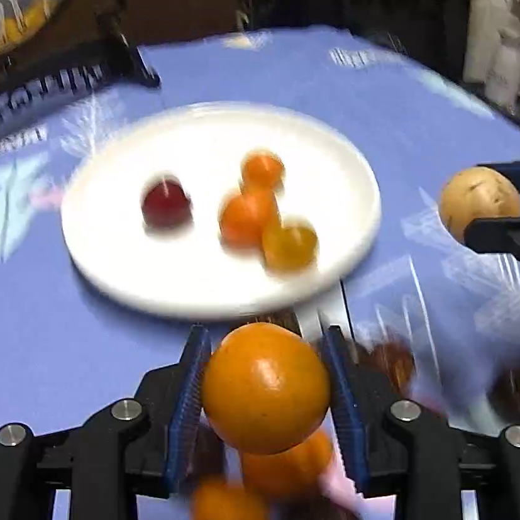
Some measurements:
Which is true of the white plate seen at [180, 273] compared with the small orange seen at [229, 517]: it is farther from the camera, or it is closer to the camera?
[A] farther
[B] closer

[A]

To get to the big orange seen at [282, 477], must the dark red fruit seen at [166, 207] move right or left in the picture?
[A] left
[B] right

[B]

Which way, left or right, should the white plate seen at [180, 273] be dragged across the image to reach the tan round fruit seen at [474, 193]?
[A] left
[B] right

[B]

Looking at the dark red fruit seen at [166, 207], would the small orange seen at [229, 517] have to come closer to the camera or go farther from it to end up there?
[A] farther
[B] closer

[A]

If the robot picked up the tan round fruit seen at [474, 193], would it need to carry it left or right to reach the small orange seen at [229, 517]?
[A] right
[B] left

[B]

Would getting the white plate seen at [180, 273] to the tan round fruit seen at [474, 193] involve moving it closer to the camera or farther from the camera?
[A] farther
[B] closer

[B]

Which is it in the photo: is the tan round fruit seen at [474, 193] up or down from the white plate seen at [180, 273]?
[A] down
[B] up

[B]

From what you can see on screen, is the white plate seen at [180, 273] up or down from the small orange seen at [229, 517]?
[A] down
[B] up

[B]

